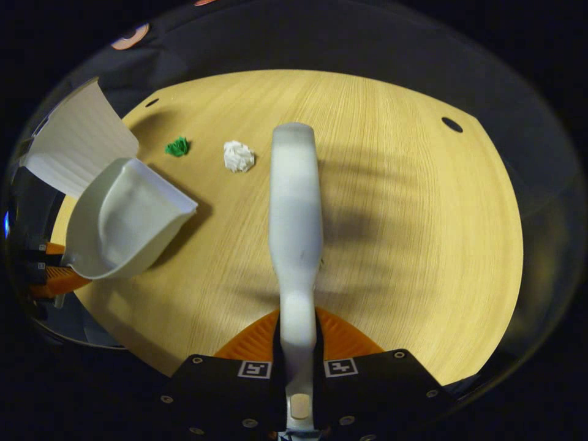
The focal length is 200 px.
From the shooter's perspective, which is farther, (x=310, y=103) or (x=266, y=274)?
(x=310, y=103)

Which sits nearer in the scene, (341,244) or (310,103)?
(341,244)

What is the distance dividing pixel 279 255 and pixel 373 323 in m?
0.135

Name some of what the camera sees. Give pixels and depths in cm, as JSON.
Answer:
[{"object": "broom", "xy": [295, 202], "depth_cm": 12.0}]

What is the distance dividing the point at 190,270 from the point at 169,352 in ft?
0.447

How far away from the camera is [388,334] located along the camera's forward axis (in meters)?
0.151

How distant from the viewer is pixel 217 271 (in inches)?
7.42

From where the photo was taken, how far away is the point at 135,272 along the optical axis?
16.3cm

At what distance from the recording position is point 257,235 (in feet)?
0.657

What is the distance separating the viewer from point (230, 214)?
0.694 ft

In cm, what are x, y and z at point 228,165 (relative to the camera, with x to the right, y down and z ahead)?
(-7.8, -7.5, 21.7)

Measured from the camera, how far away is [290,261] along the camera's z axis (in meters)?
0.109

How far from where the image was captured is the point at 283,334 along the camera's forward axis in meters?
0.095

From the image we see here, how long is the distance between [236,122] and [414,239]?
1.047 feet

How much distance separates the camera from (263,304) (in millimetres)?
174

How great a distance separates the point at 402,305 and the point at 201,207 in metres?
0.258

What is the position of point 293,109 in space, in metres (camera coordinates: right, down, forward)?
(0.001, -0.210, 0.278)
